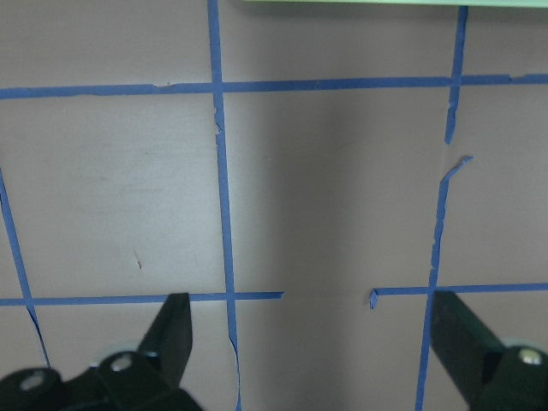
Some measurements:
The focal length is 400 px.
Question: the depth at point (328, 32)? In metres, please.
Answer: 0.384 m.

Question: Find the depth of point (413, 27). In metres, please.
Answer: That's 0.384 m.

Question: Depth reading at point (101, 386)? In metres, please.
Answer: It's 0.091 m away.

Question: How far is point (41, 117) from me, looking through this camera? In metres, please.
Answer: Looks like 0.402 m.

Question: Not the pixel distance, the real one: how far is point (525, 249) from point (413, 27)? In metres, please.
Answer: About 0.280 m apart.

Question: camera to point (158, 149) distance pls
In metres, please.
Answer: I'd say 0.415 m.

Question: What's the camera's distance to point (525, 249)? In metres, please.
Answer: It's 0.459 m away.

